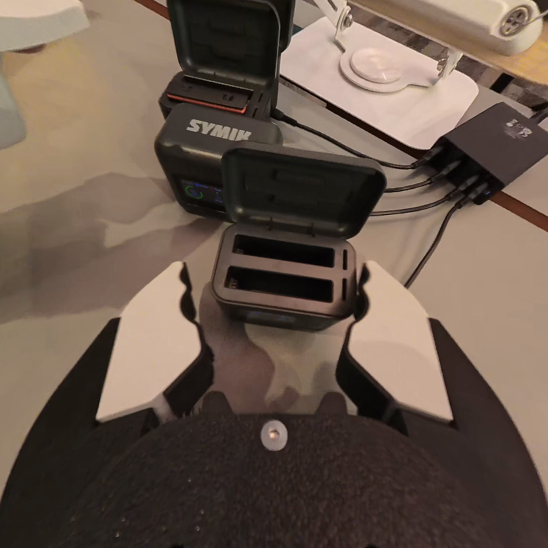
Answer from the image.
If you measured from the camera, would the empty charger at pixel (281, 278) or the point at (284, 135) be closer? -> the empty charger at pixel (281, 278)
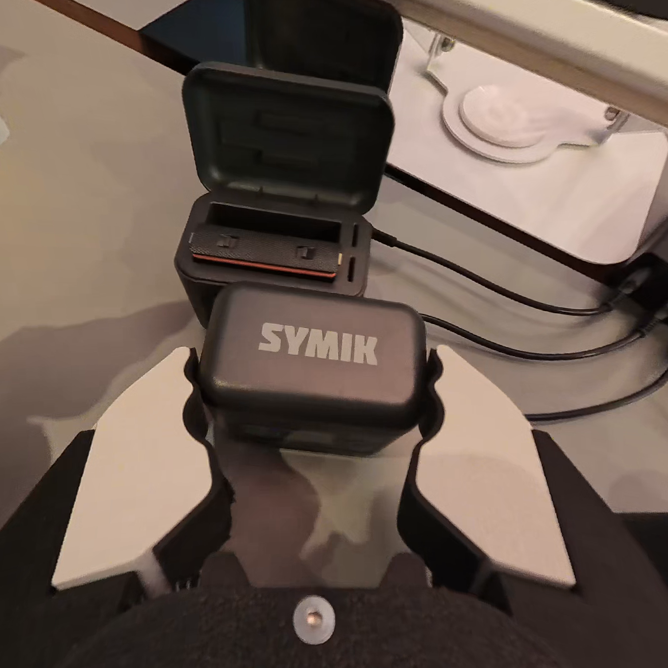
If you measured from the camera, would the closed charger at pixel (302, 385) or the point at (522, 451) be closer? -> the point at (522, 451)
